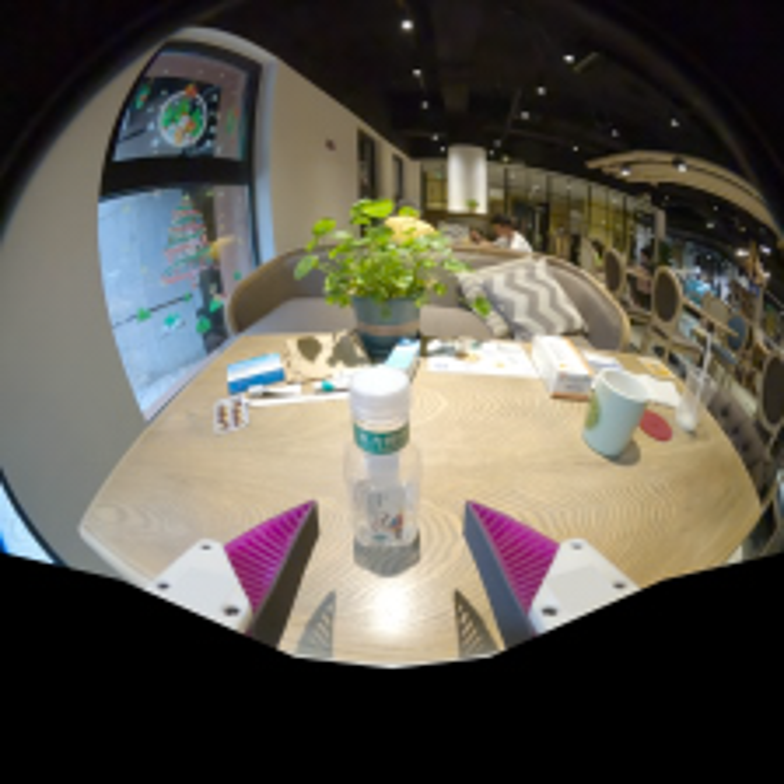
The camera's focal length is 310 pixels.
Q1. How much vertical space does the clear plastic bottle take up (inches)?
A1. 6.4

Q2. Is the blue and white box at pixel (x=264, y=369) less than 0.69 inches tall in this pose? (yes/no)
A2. no

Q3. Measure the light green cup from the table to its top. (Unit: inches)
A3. 3.7

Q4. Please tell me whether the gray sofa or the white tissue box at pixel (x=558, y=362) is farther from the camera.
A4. gray sofa

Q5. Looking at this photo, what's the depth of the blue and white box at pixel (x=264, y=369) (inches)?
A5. 19.2

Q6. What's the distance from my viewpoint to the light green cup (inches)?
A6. 11.8

